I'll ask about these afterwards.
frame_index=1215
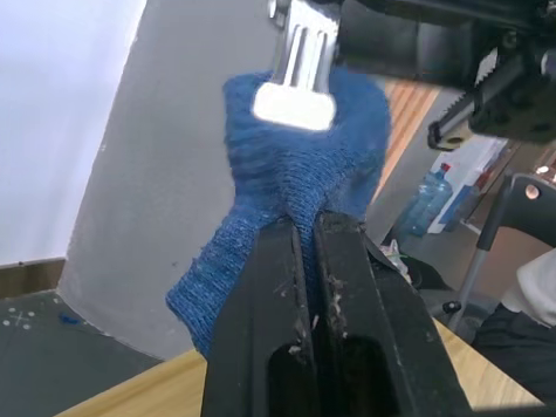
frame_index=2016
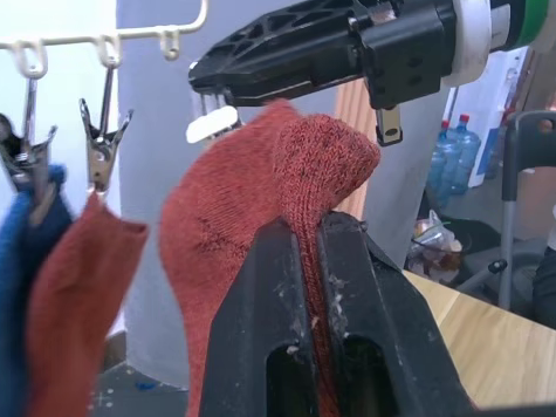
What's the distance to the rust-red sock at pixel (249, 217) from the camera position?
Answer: 11.2 centimeters
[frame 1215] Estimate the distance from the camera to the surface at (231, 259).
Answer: 10.5 centimeters
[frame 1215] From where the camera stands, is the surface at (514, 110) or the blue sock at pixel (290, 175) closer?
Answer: the blue sock at pixel (290, 175)
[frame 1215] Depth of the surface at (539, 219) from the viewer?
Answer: 96.1 centimeters
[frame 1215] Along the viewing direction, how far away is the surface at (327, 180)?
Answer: 10.4 centimeters
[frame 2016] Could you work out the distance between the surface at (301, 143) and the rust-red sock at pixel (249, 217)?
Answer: 2.4 centimeters
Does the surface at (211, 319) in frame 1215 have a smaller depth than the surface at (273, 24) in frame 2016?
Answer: yes
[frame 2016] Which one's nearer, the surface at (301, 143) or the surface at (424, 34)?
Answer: the surface at (301, 143)
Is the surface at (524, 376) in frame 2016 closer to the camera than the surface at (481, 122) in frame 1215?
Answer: no
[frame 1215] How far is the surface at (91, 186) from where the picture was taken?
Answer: 111.9 centimeters
